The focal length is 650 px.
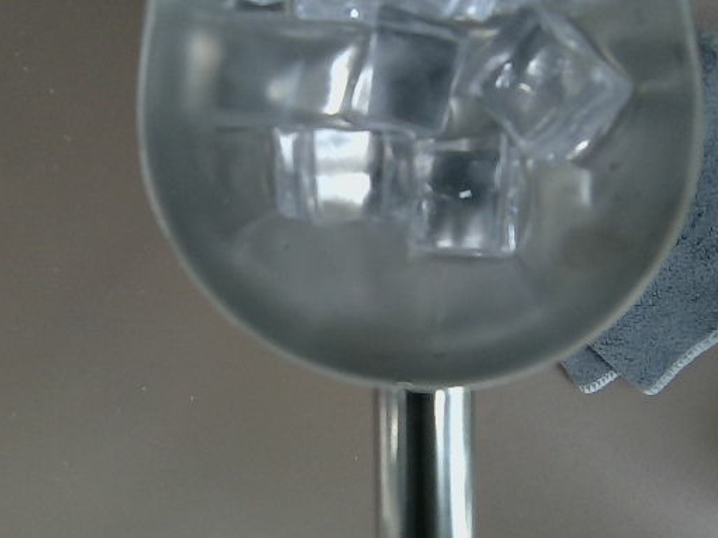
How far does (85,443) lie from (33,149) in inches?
5.83

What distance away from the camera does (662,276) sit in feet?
0.961

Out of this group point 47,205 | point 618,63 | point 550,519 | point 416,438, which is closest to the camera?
point 416,438

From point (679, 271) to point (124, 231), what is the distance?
248 mm

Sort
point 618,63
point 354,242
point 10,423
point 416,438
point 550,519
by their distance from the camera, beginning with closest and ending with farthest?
point 416,438, point 354,242, point 618,63, point 10,423, point 550,519

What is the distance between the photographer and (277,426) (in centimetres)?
32.4

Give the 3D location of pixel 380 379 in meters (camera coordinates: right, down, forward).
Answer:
(0.003, 0.015, 0.088)

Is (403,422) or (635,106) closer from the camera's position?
(403,422)

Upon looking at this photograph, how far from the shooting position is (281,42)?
0.122 m

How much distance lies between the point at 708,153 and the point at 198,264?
238 mm

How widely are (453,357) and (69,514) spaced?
0.314 meters

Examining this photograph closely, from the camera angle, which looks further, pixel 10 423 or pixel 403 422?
pixel 10 423

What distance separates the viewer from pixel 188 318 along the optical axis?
11.91 inches

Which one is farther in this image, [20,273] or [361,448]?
[361,448]

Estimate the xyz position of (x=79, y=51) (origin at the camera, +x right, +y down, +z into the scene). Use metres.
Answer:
(-0.112, -0.087, 0.260)

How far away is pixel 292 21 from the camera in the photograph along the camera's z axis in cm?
12.1

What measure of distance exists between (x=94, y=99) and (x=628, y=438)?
297 millimetres

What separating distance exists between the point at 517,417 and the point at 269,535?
0.147 metres

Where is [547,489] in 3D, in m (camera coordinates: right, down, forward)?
(0.098, 0.115, 0.339)

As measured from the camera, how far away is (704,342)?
30.5 cm

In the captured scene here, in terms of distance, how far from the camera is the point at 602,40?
14.7cm

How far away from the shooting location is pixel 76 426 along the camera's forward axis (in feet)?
1.063

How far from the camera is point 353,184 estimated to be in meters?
0.120
